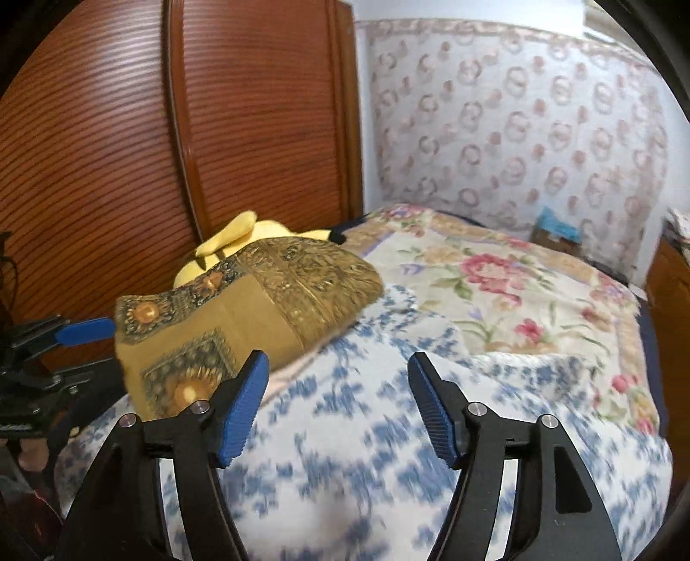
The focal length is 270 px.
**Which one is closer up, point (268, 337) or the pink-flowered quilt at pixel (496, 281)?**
point (268, 337)

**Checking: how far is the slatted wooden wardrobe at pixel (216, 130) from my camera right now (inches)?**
24.7

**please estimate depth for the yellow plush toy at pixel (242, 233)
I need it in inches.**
26.9

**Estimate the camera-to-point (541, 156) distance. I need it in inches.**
46.2

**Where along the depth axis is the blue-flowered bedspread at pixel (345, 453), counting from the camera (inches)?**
7.6

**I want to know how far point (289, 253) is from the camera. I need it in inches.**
13.2

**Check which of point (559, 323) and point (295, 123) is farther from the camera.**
point (295, 123)

